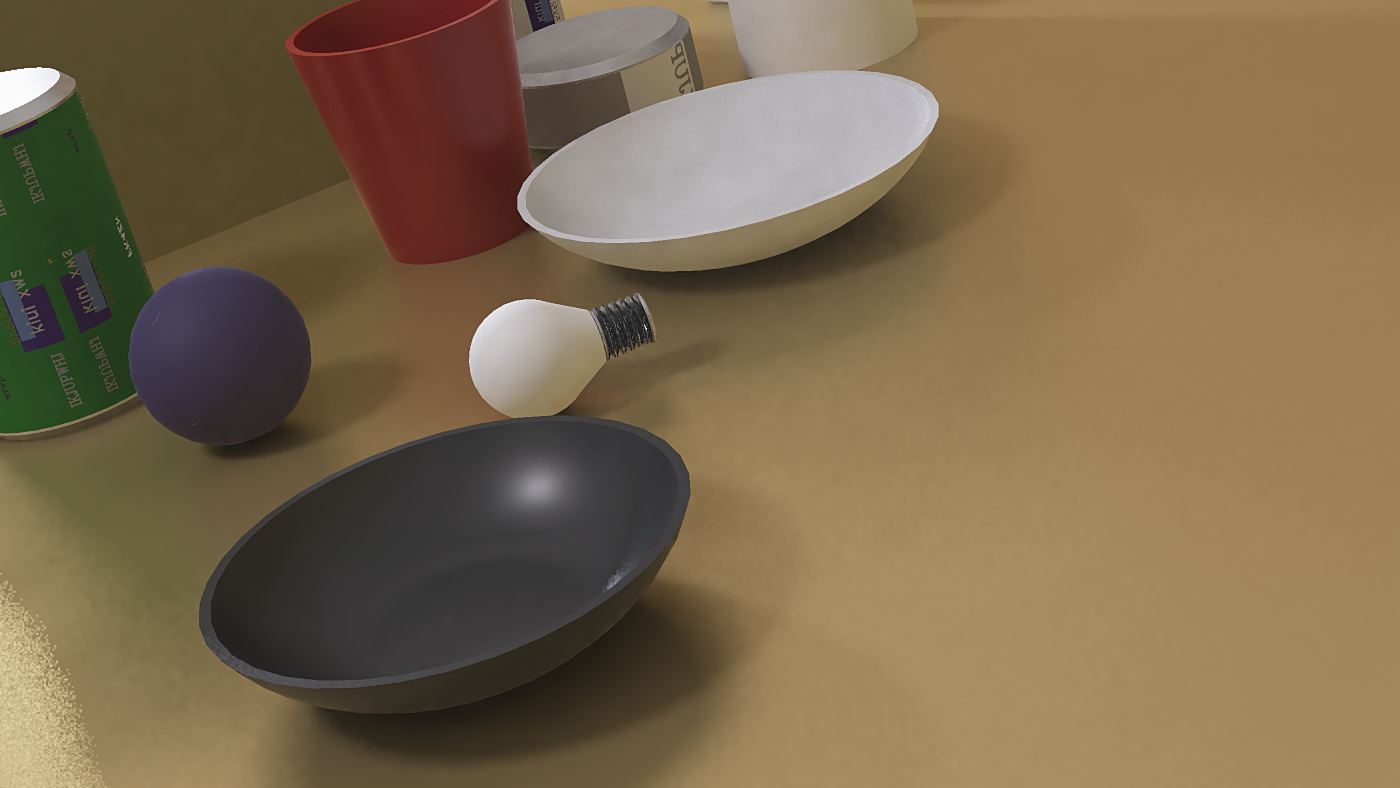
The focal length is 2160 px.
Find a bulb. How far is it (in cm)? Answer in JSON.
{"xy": [551, 351], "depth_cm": 63.6}
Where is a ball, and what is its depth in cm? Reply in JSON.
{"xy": [219, 356], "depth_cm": 65.9}
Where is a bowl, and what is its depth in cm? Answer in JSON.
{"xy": [731, 170], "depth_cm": 79.9}
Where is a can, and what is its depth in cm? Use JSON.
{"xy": [602, 70], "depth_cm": 85.7}
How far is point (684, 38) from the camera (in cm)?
87.9
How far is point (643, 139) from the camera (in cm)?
80.7
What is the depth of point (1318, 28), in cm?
80.3
